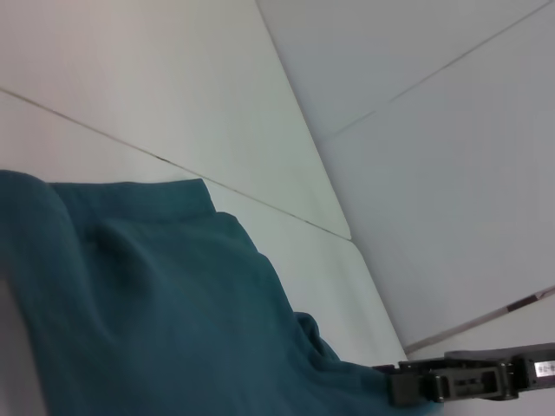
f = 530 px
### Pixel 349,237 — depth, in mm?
844 mm

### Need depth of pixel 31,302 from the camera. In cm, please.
28.1 cm

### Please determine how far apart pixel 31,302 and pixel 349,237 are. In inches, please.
24.2 in

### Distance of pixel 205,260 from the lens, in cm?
44.3 cm

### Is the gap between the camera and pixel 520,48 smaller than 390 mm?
no

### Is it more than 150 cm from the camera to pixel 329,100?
no

